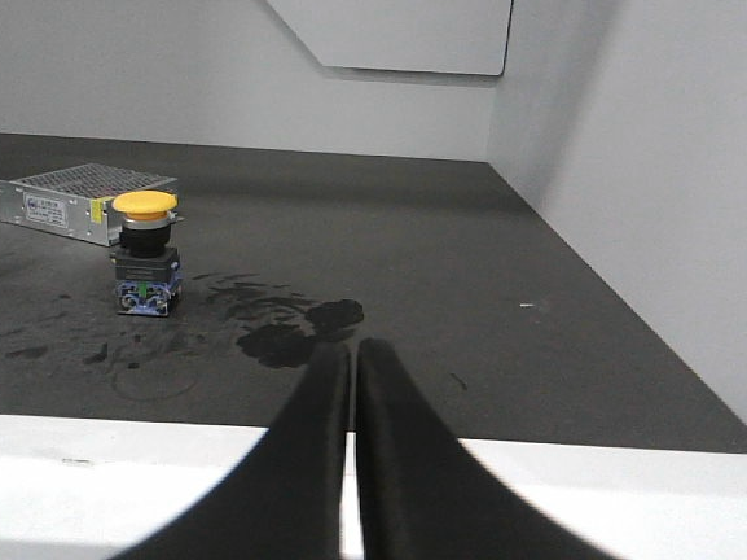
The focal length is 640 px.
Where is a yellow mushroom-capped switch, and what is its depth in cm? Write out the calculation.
Pixel: (139, 204)
Edge pixels: (113, 206), (176, 206)
Span in the image = 176 - 113 = 63 px
True span ≈ 3.8 cm
Depth = focal length × true span / span in the image = 640 × 3.8 / 63 = 38.6 cm
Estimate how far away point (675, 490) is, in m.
0.251
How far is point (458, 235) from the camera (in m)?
0.622
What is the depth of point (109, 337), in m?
0.388
